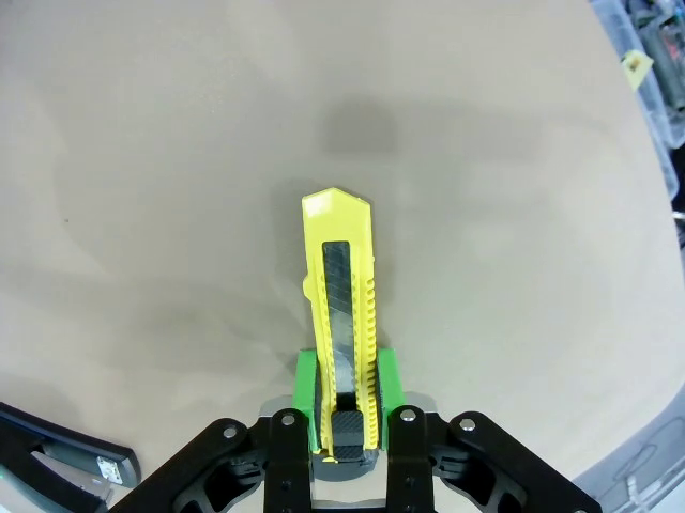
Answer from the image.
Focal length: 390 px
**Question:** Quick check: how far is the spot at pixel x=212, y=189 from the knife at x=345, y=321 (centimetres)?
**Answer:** I'd say 6.5 cm.

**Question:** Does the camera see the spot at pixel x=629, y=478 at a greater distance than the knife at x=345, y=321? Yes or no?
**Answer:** Yes

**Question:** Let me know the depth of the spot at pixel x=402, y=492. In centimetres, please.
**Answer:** It's about 7.7 cm away.

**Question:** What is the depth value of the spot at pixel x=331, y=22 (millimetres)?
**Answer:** Somewhere near 110 mm.

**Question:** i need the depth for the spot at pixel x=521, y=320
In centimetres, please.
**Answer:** 15.8 cm or so.

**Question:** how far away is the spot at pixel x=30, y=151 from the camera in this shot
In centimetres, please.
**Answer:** It's 11.6 cm away.

